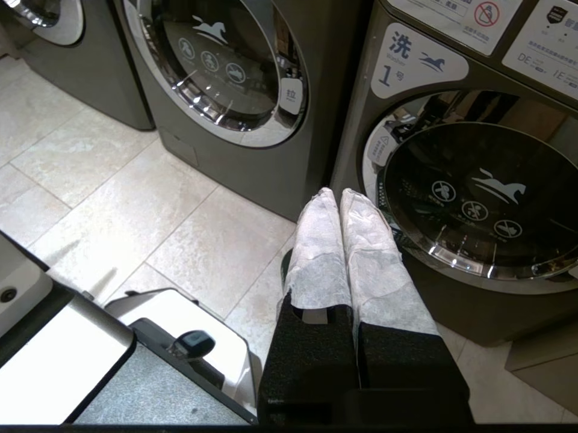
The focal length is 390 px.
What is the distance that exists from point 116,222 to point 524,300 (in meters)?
1.217

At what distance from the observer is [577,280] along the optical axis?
75.7 cm

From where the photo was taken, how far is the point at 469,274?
89.6 cm

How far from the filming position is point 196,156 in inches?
53.45

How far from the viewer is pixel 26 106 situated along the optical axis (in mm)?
1557

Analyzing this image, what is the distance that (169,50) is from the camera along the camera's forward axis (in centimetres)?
103.9

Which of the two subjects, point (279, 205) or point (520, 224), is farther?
point (279, 205)

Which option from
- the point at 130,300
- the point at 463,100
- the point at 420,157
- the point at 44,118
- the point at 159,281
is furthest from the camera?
the point at 44,118

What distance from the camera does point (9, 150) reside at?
1.450 metres

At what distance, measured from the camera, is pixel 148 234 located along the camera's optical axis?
131.5 cm

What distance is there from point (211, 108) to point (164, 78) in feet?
0.497

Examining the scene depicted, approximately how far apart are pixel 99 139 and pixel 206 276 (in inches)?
27.54

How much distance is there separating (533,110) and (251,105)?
0.646m

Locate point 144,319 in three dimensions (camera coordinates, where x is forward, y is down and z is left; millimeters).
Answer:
(924, 237, 332)

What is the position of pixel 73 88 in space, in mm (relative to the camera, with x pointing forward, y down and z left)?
(1514, -485, 810)

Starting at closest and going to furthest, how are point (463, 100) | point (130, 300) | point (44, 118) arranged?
point (463, 100), point (130, 300), point (44, 118)

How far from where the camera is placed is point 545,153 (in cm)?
61.2

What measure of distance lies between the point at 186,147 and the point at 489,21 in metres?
1.043

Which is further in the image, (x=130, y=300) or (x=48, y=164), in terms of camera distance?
(x=48, y=164)

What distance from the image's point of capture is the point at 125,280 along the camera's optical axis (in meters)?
1.230

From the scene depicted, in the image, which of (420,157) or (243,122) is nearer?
(420,157)

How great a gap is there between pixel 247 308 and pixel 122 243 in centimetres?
46.0

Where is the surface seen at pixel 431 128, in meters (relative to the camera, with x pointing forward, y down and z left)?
(0.703, -0.159, -0.260)
